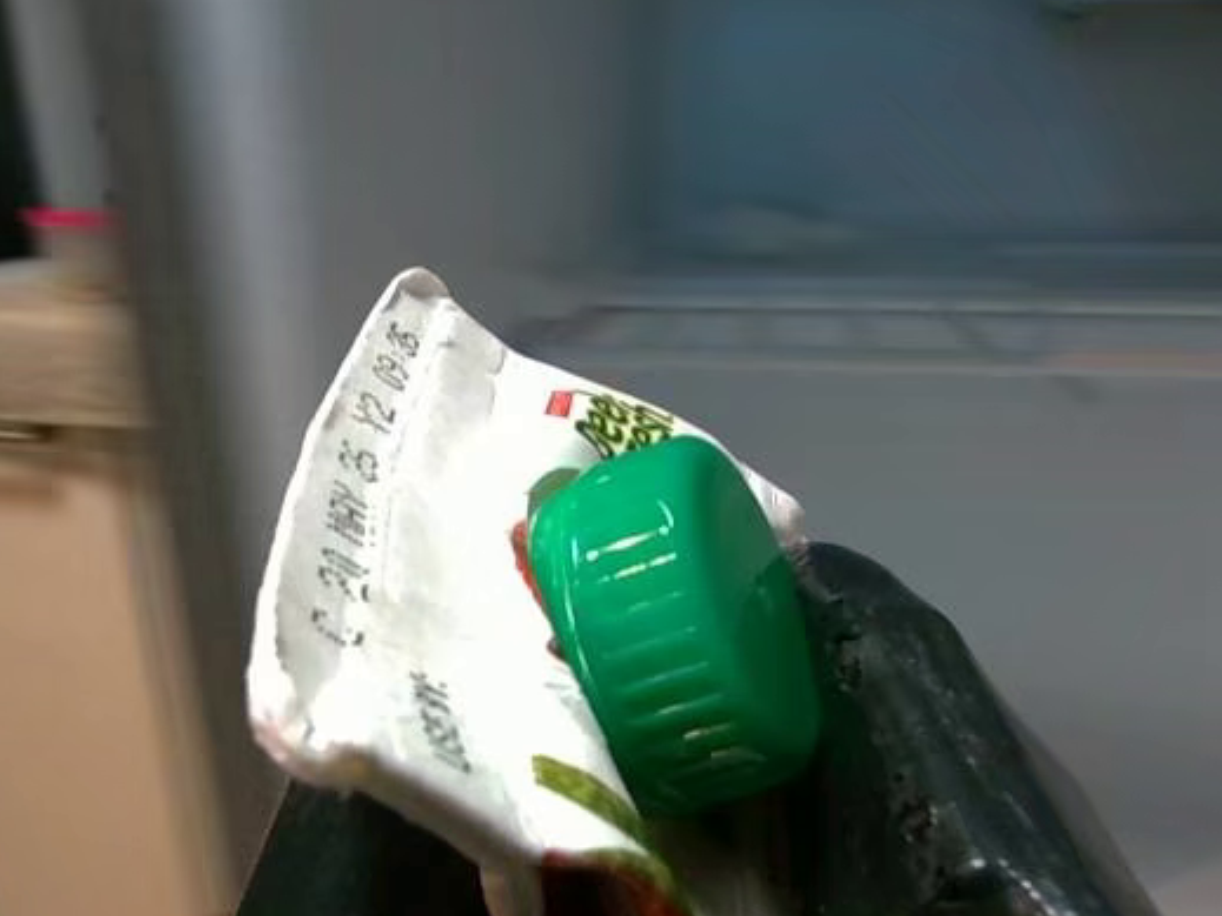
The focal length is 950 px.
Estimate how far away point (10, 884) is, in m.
0.94
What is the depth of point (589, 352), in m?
0.27
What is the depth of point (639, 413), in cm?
9.4
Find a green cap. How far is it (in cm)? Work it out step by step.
Location: (660, 566)
Opposite edges: (615, 457), (749, 792)
Size in the image = √((749 − 615)² + (792 − 457)²) = 361 px
True size ≈ 2.7 cm
Distance = focal length × true size / size in the image = 950 × 2.7 / 361 = 7.1 cm
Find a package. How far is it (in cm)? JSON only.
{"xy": [408, 594], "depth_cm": 6.5}
